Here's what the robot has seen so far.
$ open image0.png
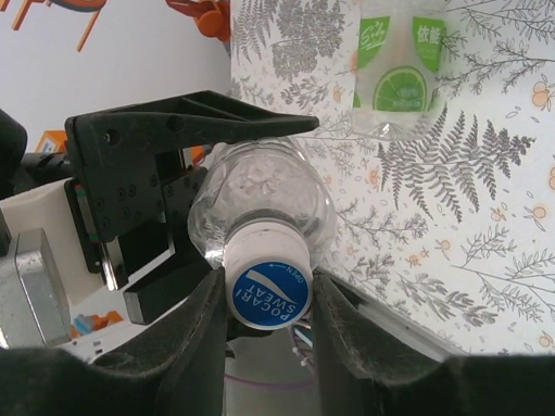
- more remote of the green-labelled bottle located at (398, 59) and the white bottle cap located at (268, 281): The green-labelled bottle.
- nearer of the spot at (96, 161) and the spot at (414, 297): The spot at (96, 161).
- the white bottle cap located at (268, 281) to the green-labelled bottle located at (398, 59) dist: 265 millimeters.
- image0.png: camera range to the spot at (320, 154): 529 millimeters.
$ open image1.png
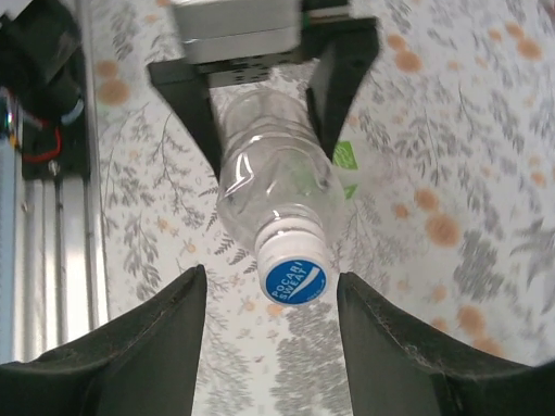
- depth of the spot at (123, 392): 67 millimeters.
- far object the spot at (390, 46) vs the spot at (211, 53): The spot at (390, 46).
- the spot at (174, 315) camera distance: 101 millimeters.
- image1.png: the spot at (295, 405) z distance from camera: 400 millimeters.
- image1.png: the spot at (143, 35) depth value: 588 millimeters.
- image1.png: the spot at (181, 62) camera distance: 193 millimeters.
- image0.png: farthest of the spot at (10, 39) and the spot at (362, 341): The spot at (10, 39).
